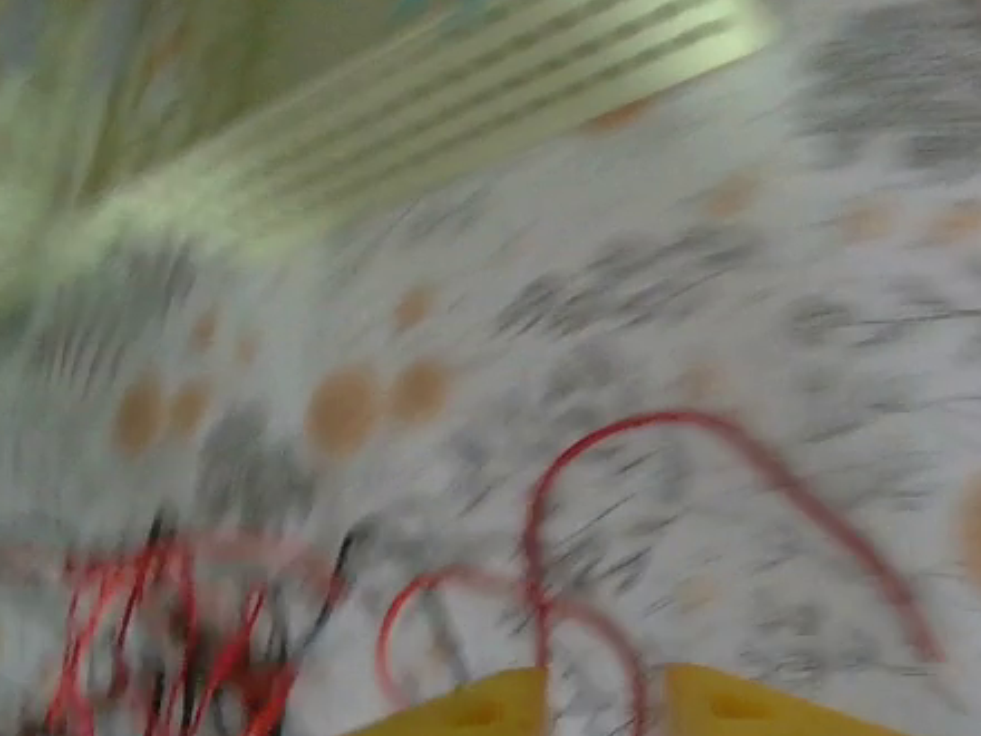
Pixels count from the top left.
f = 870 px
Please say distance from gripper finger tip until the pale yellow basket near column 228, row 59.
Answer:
About 44.0 cm
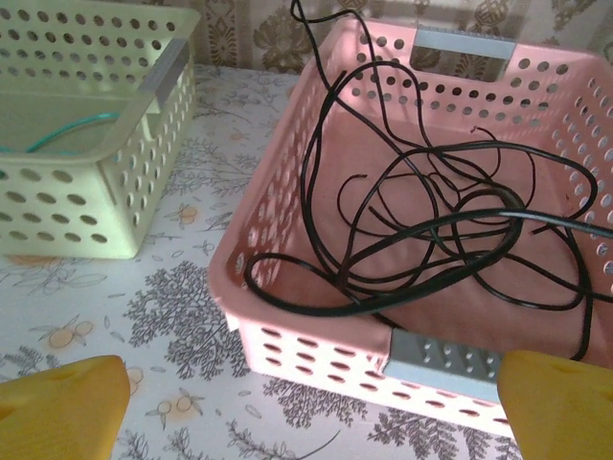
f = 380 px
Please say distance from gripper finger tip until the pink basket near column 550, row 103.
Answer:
About 33.3 cm
